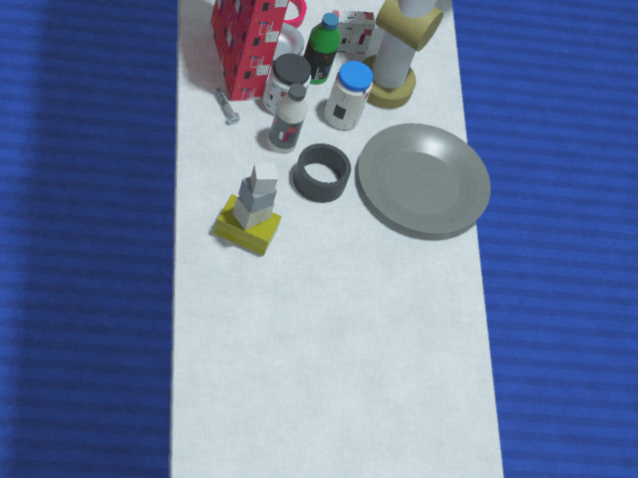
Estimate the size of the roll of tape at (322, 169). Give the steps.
Actual size ~ 10.5 cm
Endpoints: (312, 201), (331, 146)
Apparent size = sqrt((331 - 312)**2 + (201 - 146)**2) = 58 px
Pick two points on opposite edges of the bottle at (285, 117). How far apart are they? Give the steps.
Actual size ~ 4.8 cm
Endpoints: (275, 114), (302, 122)
Apparent size = sqrt((302 - 275)**2 + (122 - 114)**2) = 28 px
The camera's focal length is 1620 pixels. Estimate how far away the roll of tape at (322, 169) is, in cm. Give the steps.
Distance = focal length * actual size / apparent size = 1620 * 10.5 / 58 = 293.3 cm
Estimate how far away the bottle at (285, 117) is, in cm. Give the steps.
Distance = focal length * actual size / apparent size = 1620 * 4.8 / 28 = 277.7 cm
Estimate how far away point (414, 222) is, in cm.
284.0
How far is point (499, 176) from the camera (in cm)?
413.9
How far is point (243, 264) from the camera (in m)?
2.733
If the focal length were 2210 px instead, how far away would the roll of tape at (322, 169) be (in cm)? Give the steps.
Distance = focal length * actual size / apparent size = 2210 * 10.5 / 58 = 400.1 cm
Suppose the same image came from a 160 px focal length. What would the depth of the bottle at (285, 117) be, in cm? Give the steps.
Distance = focal length * actual size / apparent size = 160 * 4.8 / 28 = 27.4 cm
